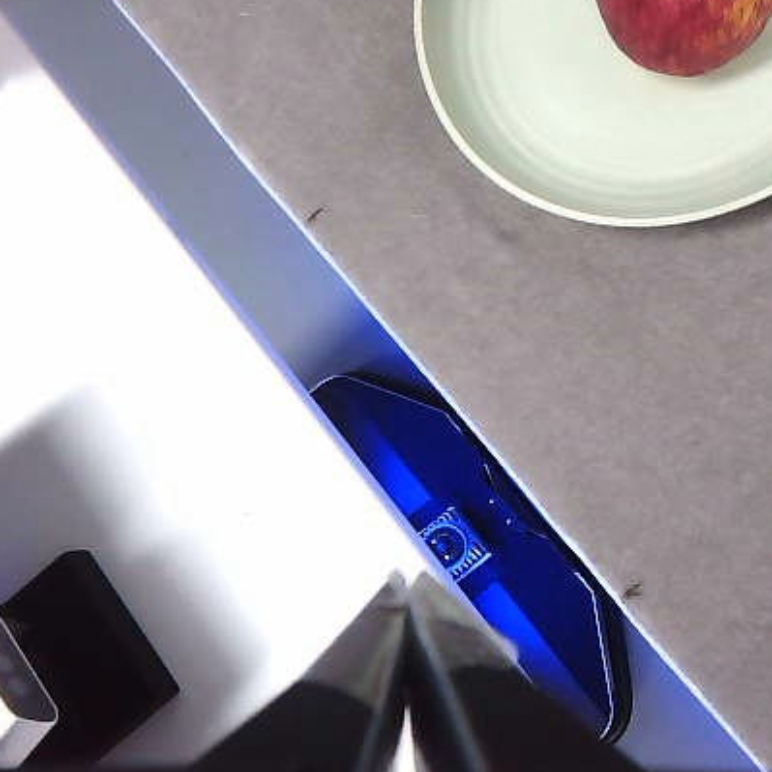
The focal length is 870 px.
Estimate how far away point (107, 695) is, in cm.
38.4
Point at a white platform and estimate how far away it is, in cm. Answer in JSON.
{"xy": [66, 397], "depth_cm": 41.9}
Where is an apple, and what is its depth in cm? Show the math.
Location: (689, 14)
Edges: (606, 24), (765, 24)
Apparent size = 765 - 606 = 159 px
Real size: about 5.9 cm
Distance = focal length * real size / apparent size = 870 * 5.9 / 159 = 32.3 cm
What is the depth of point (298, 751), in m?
0.082
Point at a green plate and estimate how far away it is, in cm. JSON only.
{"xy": [589, 136], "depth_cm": 37.7}
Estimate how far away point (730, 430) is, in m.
0.351
